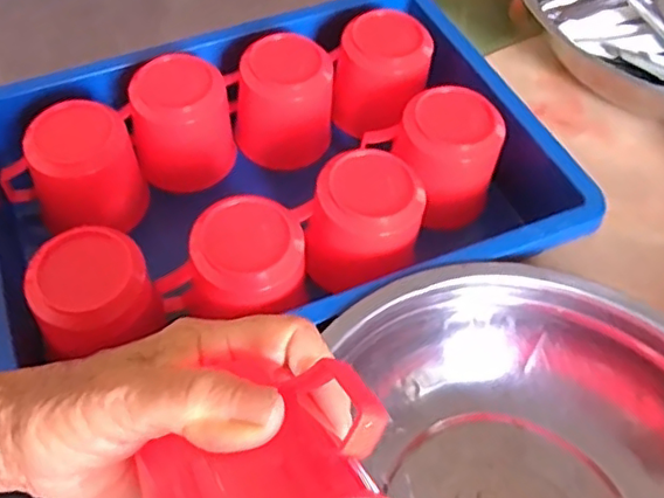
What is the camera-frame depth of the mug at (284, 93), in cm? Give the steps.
Edge pixels: (283, 32), (283, 171)
True size across the view ≈ 10.1 cm
Size in the image = 171 - 32 = 139 px
Focal length ≈ 670 px
Depth = focal length · true size / size in the image = 670 · 10.1 / 139 = 48.7 cm
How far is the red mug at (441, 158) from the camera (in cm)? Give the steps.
Edge pixels: (405, 105), (483, 208)
True size across the view ≈ 8.8 cm
Size in the image = √((483 - 405)² + (208 - 105)²) = 129 px
Depth = focal length · true size / size in the image = 670 · 8.8 / 129 = 45.7 cm
